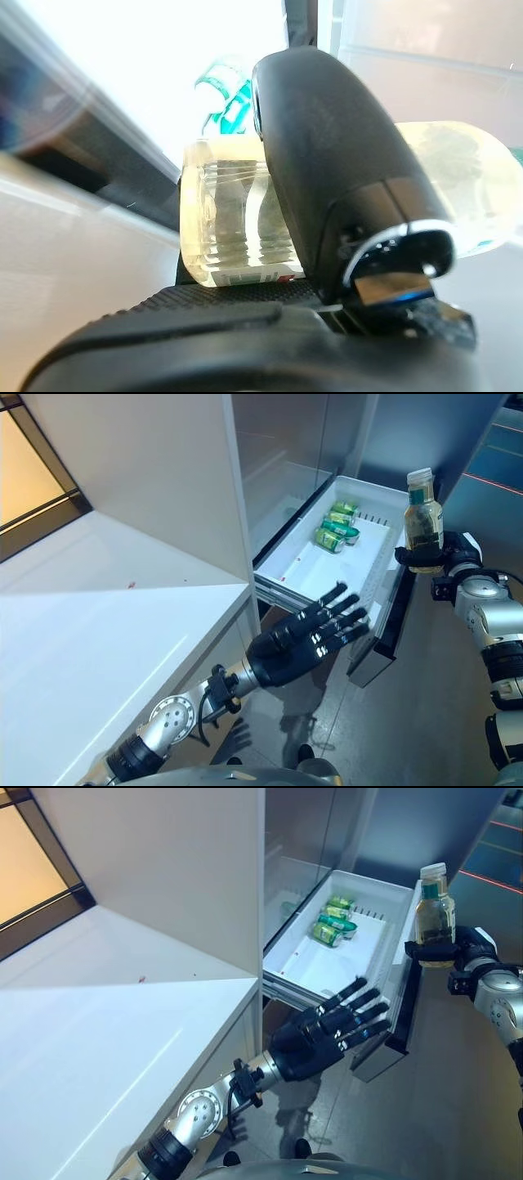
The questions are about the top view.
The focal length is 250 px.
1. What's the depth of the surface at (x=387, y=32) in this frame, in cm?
37.9cm
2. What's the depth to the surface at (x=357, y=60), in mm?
452mm
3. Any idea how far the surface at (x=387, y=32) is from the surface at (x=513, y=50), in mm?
159mm
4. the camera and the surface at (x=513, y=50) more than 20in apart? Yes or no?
no
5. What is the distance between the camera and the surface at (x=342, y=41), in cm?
43.3cm
